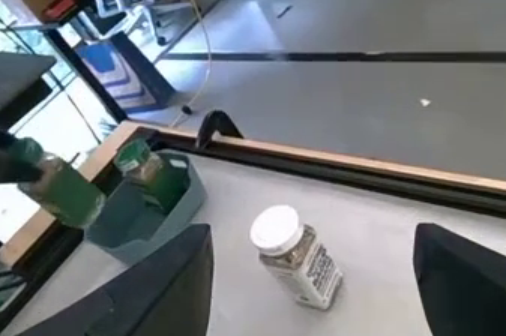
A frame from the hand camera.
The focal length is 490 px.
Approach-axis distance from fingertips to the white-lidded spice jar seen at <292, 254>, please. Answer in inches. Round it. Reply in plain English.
Along the tool axis, the white-lidded spice jar seen at <292, 254> sits beyond the tool tip by 10 inches.
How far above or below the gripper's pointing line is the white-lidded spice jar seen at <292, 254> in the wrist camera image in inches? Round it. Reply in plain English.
In the gripper frame, the white-lidded spice jar seen at <292, 254>'s up/down displacement from the approach line is 6 inches down.
